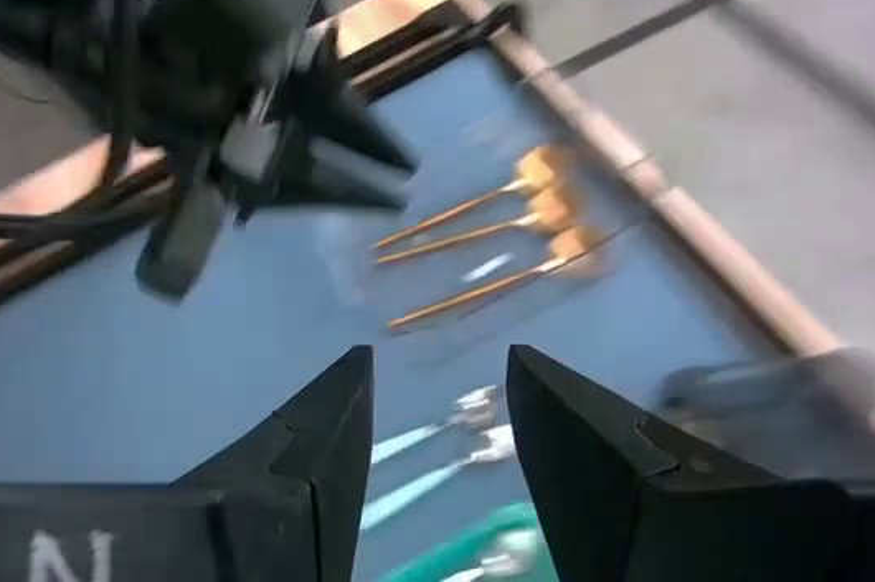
how much do i slide the jaws over and up or down so they're lined up on the teal handle @ (413, 490)
Use centimeters.
Answer: 0.1 centimetres to the left, 25.3 centimetres down
Determine the axial distance between the fingertips and the teal handle @ (413, 490). Use centimeters.
Answer: ~24.8 centimetres
